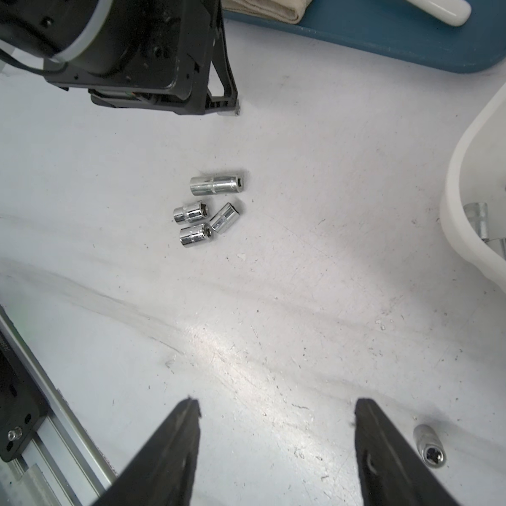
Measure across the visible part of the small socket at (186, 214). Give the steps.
Physical size ≈ 3.3 cm
Opposite edges: (173, 219), (207, 208)
Apparent size = √((207 - 173)² + (219 - 208)²) = 36 px
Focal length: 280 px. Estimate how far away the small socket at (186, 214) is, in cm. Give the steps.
Depth = focal length · physical size / apparent size = 280 · 3.3 / 36 = 25.7 cm
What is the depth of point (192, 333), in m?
0.26
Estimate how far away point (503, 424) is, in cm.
18.8
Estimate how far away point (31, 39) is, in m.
0.12
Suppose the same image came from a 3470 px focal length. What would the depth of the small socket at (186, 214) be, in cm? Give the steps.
Depth = focal length · physical size / apparent size = 3470 · 3.3 / 36 = 318.1 cm
